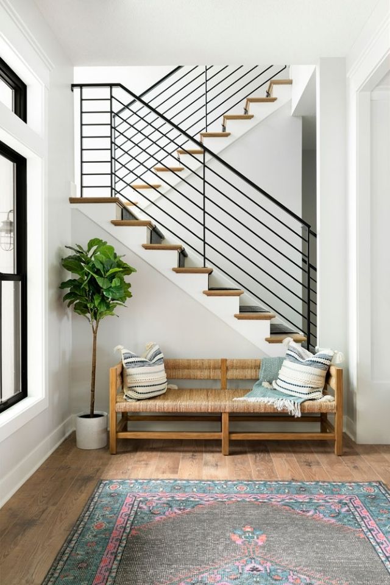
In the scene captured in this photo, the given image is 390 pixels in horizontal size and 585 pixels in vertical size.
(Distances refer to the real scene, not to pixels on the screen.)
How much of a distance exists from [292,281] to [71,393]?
108 inches

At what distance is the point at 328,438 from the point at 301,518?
1146 mm

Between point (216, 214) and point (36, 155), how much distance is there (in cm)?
260

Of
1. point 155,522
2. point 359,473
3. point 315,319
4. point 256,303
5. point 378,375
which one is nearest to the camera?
point 155,522

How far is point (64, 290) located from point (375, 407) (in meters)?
2.62

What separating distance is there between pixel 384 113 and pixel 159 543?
3.40m

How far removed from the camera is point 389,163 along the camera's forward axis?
3.92 m

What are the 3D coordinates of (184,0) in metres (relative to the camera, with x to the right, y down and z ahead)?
(-0.07, -1.90, 3.33)

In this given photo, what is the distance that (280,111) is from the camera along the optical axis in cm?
568

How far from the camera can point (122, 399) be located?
12.4ft

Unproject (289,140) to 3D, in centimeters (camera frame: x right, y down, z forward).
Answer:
(105, -169, 569)

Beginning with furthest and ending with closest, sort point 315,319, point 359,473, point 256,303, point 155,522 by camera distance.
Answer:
point 315,319 > point 256,303 > point 359,473 > point 155,522

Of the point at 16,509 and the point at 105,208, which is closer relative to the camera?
the point at 16,509

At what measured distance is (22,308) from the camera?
11.6 ft

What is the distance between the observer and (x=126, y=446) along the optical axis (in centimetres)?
389

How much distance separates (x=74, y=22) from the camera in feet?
12.0

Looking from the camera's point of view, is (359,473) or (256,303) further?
(256,303)

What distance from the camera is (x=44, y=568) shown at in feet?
7.18

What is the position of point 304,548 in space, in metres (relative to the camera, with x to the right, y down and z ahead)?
(0.50, 1.18, 2.35)

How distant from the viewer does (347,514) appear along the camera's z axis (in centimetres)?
270

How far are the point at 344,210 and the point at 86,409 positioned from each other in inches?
107

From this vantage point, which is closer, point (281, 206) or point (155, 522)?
point (155, 522)

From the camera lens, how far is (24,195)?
3514mm
